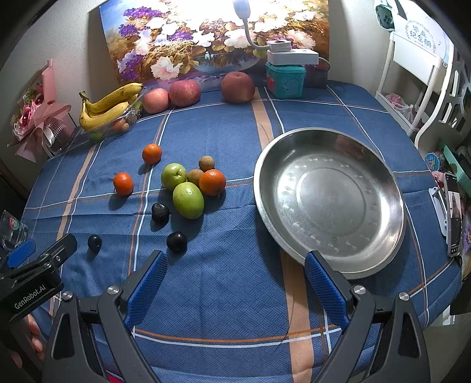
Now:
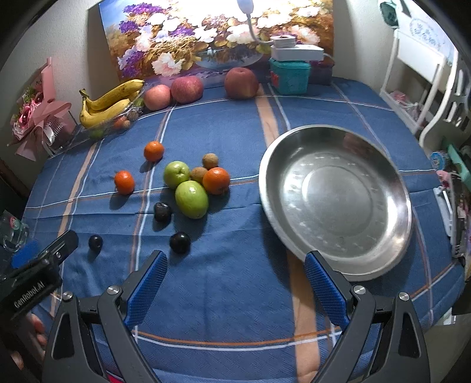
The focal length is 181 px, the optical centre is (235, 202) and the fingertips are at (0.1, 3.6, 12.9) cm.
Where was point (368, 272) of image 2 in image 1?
[361, 270]
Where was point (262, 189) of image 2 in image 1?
[256, 190]
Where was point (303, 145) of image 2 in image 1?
[297, 148]
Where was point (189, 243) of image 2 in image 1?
[186, 242]
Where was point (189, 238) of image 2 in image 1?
[185, 238]
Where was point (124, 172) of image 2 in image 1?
[123, 174]
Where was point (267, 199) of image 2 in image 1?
[261, 200]
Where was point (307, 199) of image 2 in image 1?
[301, 200]
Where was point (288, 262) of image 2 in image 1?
[282, 260]
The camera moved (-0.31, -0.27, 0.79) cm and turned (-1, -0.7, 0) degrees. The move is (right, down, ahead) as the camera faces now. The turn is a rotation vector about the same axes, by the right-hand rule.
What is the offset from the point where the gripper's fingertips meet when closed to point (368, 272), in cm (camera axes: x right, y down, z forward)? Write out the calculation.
Match in image 1: (361, 270)
Lens distortion: too large to triangulate
Depth by eye ≈ 14.6 cm
Right of the camera ≈ 14.5 cm
Down from the camera ≈ 7.6 cm
Offset = (right, down, depth) - fingertips = (14.5, 7.6, 14.6) - (0.1, 3.6, 12.9) = (14.4, 4.0, 1.7) cm
Between the fingers? no
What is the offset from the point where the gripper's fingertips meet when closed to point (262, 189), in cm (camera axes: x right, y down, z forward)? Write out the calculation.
Match in image 1: (256, 190)
Lens distortion: small
With the camera's turn undone = (256, 190) rotated by (1, 0.7, 0) degrees = (258, 187)
Parallax in x = 258 - 262 = -4 px, too small to triangulate
Depth by eye ≈ 20.7 cm
Right of the camera = (x - centre x) × depth / focal length = (262 - 235) × 20.7 / 181 = 3.1 cm
Down from the camera = (y - centre y) × depth / focal length = (189 - 202) × 20.7 / 181 = -1.5 cm
Offset = (right, down, depth) - fingertips = (3.1, -1.5, 20.7) - (0.1, 3.6, 12.9) = (3.0, -5.1, 7.8) cm
Between the fingers? no
